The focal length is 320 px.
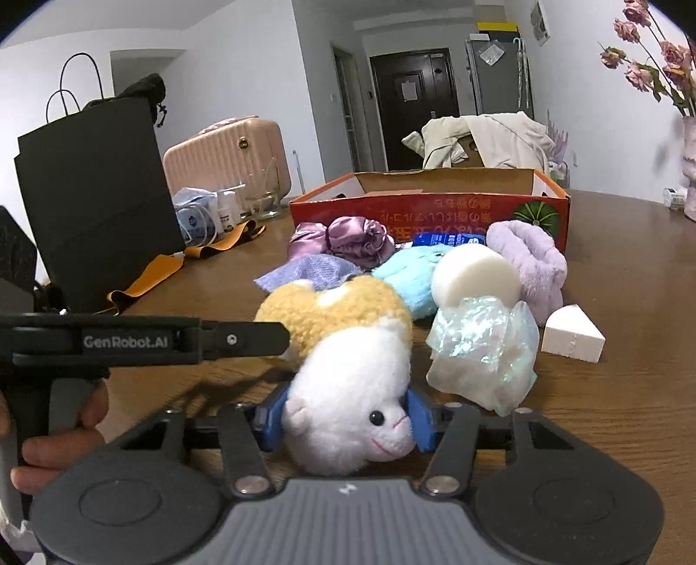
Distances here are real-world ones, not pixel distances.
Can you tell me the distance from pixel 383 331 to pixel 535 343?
8.1 centimetres

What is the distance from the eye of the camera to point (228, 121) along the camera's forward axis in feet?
2.23

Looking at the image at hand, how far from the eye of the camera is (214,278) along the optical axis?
411 millimetres

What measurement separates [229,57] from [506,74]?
2.65 meters

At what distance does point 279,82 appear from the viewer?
2.38 metres

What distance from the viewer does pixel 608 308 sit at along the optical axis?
0.696 ft

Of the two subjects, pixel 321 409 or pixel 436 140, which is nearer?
pixel 321 409

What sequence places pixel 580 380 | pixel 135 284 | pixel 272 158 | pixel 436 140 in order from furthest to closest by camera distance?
pixel 436 140 → pixel 272 158 → pixel 135 284 → pixel 580 380

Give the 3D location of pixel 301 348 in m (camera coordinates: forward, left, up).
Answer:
(0.172, 0.026, -0.018)

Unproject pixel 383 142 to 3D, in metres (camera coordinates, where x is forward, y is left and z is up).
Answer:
(4.375, -0.512, 2.576)

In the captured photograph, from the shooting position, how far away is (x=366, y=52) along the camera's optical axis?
142.65 inches

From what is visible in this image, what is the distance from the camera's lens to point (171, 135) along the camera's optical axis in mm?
2938

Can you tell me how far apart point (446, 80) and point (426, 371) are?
16.153 ft

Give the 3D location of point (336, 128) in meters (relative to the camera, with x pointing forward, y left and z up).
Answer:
(3.002, 0.136, 1.948)

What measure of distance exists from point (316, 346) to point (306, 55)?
3.20 m

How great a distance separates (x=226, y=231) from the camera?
58.3 cm

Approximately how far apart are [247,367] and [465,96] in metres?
4.88

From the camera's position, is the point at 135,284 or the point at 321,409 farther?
the point at 135,284

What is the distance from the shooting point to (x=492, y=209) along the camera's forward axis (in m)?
0.30

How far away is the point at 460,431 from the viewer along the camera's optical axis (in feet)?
0.26

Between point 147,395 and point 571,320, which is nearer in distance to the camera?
point 571,320

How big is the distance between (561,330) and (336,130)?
343.6cm

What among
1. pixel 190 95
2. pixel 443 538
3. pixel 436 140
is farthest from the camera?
pixel 190 95
